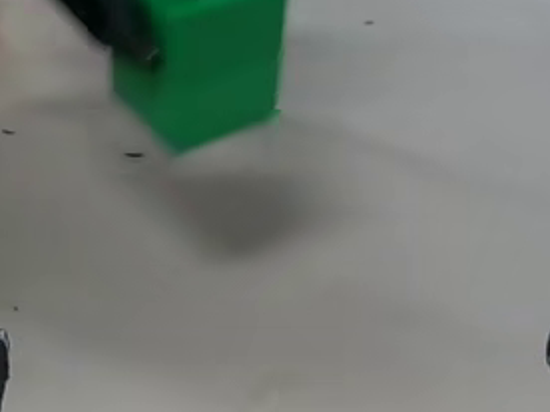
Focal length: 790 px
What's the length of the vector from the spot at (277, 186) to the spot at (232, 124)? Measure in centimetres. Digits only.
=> 4.6
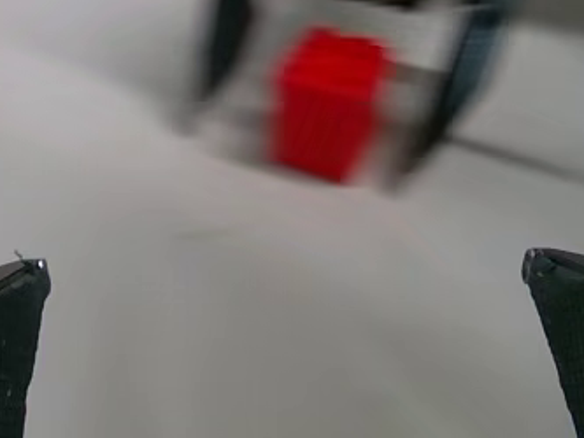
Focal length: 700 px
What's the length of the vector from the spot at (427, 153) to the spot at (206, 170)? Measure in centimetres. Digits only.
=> 7.4
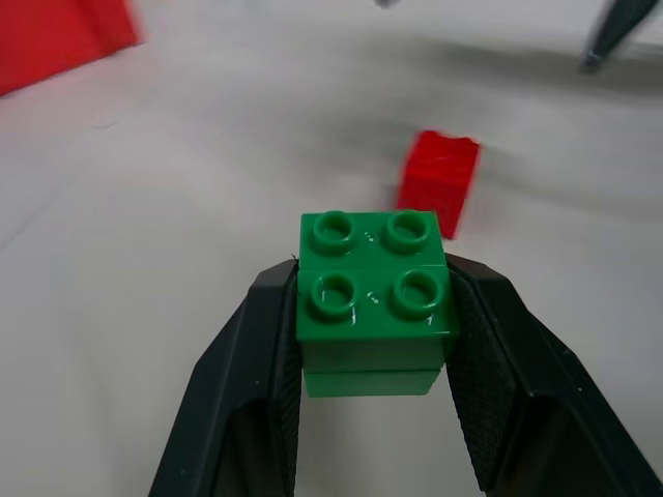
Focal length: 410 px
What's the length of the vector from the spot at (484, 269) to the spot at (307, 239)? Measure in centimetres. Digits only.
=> 3.8
